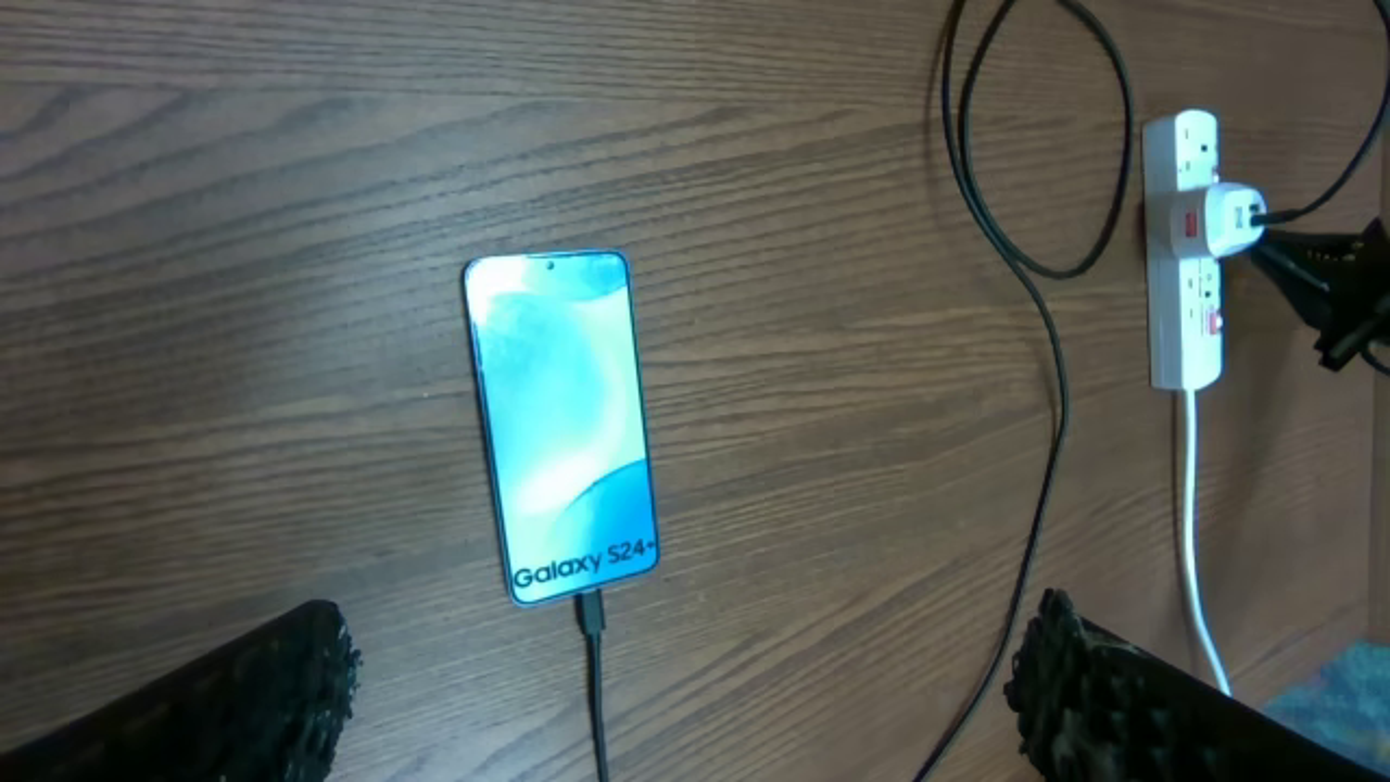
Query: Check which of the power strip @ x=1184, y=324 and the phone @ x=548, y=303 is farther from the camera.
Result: power strip
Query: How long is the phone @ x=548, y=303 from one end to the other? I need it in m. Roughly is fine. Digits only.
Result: 0.16
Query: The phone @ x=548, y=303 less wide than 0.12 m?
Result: Yep
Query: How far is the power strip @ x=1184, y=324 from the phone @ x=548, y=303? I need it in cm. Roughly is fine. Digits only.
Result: 48
